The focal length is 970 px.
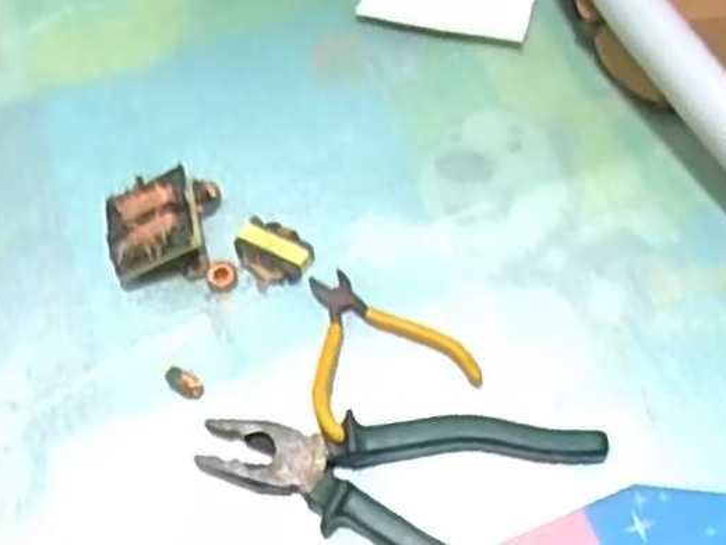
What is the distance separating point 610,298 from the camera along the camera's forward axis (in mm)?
527

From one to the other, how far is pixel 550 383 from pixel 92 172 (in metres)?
0.293

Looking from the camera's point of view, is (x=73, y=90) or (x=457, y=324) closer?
(x=457, y=324)

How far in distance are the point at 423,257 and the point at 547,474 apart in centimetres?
13.6

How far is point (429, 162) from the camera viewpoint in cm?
57.2

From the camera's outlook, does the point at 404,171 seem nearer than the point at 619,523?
No

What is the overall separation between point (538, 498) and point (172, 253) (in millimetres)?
228

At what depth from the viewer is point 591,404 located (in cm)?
50.1

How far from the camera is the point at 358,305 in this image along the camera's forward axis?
1.714 ft

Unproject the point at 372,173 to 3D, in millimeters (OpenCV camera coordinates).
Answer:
(5, -58, 571)

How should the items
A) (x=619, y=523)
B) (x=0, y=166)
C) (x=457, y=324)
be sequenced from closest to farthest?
(x=619, y=523) < (x=457, y=324) < (x=0, y=166)

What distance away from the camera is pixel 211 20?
63.2 cm

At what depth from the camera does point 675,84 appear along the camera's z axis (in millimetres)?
521

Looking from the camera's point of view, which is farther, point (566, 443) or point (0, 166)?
point (0, 166)

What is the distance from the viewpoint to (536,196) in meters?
0.556

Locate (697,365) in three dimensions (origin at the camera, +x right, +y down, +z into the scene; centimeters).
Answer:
(17.6, 4.9, 50.8)

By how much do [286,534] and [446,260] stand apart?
172mm

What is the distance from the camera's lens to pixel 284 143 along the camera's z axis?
584mm

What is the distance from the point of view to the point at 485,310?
527 millimetres

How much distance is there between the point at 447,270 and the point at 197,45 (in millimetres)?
226

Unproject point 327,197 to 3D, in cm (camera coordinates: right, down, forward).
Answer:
(-2.1, -4.4, 56.4)

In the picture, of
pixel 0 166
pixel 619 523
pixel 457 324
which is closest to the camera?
pixel 619 523

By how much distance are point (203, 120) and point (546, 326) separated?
241 mm
